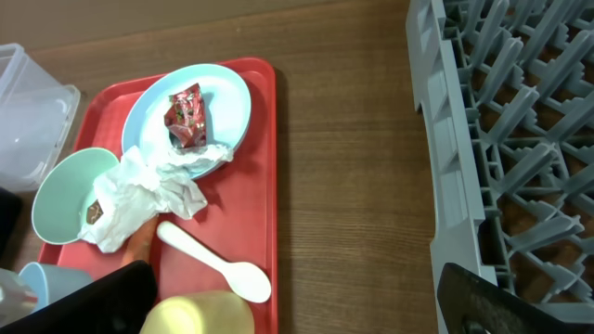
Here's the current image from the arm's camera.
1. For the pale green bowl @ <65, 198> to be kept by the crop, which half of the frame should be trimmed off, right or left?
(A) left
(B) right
(B)
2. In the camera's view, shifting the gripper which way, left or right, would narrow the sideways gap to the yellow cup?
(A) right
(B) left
(B)
